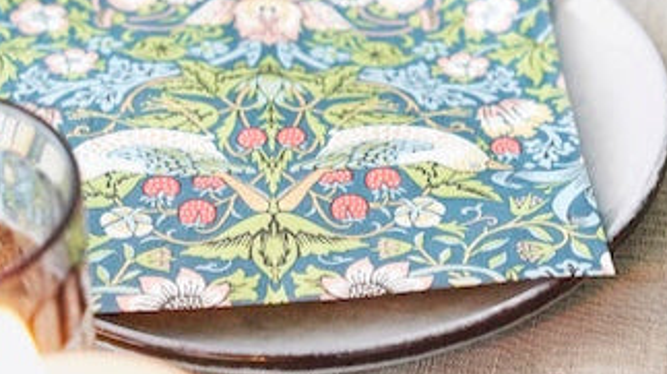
Query: depth from camera for the white ceramic plate
Result: Around 27.4 in.
